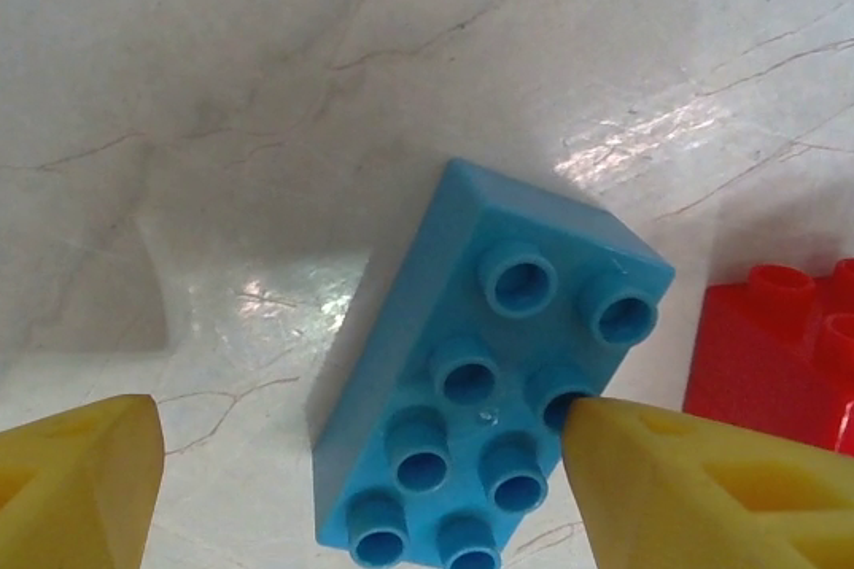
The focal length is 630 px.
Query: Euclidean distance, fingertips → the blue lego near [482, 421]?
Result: Around 18 millimeters.
